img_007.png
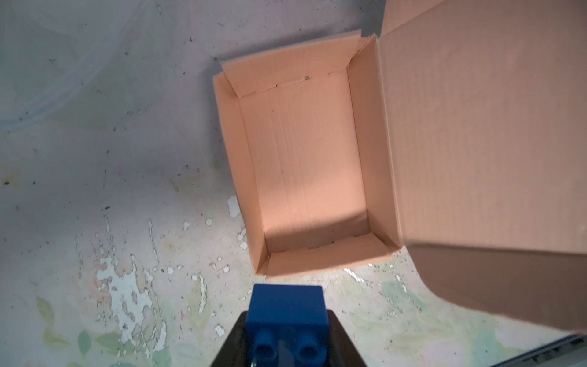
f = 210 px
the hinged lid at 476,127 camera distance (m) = 0.117
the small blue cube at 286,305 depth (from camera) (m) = 0.084
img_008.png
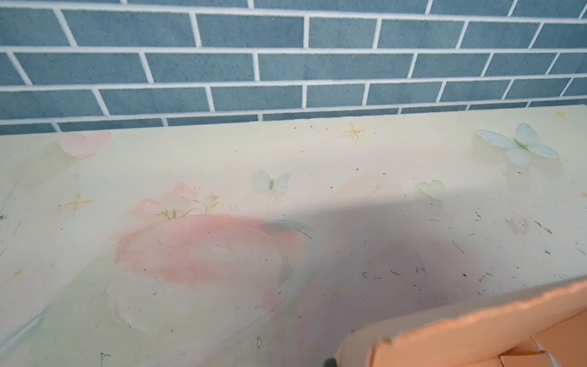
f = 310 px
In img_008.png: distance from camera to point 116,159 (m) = 0.399
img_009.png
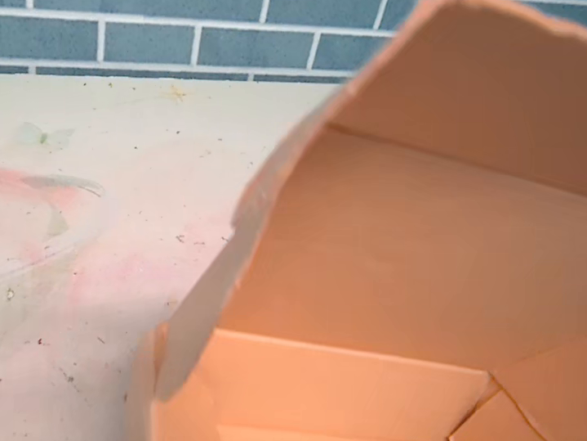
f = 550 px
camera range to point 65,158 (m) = 0.378
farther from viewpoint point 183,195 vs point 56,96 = point 56,96
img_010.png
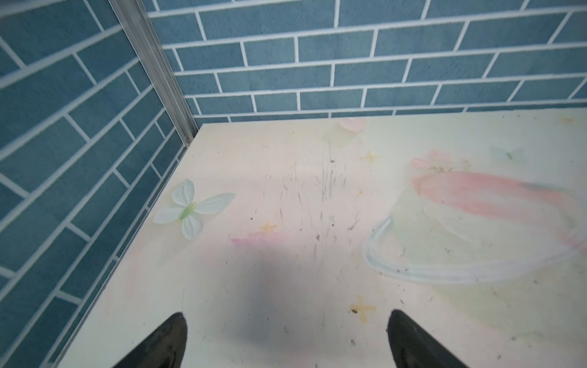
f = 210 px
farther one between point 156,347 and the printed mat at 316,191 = printed mat at 316,191
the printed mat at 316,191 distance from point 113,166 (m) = 0.309
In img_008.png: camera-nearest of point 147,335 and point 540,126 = point 147,335
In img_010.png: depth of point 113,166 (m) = 0.311
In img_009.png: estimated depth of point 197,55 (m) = 0.550
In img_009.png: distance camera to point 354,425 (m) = 0.236
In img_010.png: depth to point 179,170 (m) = 0.363
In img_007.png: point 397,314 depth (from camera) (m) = 0.205
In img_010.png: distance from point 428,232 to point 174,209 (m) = 0.345
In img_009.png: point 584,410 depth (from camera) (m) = 0.212
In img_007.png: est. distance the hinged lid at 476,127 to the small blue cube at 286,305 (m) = 0.138
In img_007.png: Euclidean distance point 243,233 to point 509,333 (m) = 0.278
